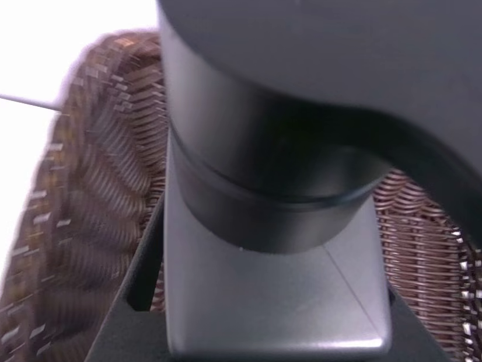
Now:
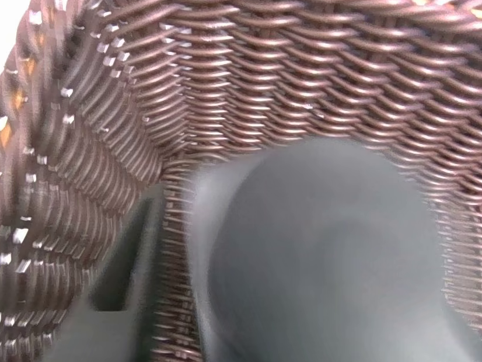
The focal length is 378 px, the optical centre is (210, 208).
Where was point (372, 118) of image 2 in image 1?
hidden
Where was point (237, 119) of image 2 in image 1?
hidden
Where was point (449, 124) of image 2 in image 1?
hidden
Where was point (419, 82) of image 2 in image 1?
hidden
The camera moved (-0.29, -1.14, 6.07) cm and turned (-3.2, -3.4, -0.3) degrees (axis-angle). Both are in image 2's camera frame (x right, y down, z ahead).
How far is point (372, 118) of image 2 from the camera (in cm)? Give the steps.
Match in image 1: hidden, so can't triangulate
Depth by eye: about 16.9 cm
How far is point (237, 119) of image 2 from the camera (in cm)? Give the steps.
Match in image 1: hidden, so can't triangulate
Depth by eye: about 18.3 cm
